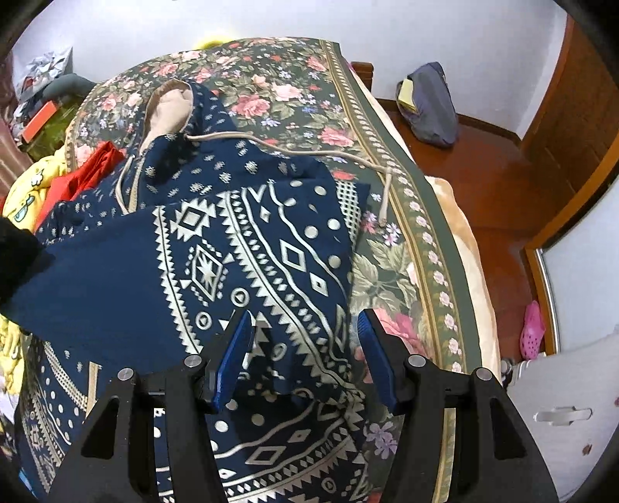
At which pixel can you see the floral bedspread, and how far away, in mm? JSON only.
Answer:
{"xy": [309, 85], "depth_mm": 367}

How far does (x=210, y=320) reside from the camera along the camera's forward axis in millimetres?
144

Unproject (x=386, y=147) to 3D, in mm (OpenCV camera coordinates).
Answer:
(112, -143, 280)

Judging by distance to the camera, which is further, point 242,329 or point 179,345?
point 179,345

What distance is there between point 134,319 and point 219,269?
0.273ft

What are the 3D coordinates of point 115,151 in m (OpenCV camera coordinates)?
(-0.330, -0.183, 0.295)

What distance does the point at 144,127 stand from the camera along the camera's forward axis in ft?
0.944

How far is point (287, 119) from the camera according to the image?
32.4cm

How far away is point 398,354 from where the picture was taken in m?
0.079

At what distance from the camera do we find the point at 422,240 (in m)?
0.183

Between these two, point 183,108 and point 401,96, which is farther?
point 401,96

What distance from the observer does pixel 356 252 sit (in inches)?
6.86

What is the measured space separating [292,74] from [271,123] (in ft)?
0.552

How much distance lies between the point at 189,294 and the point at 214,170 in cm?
11.6

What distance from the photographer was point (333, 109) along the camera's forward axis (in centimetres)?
34.0

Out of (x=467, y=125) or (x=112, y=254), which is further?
(x=467, y=125)

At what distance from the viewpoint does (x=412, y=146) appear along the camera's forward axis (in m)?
1.041

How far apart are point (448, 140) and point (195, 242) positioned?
131.4 centimetres
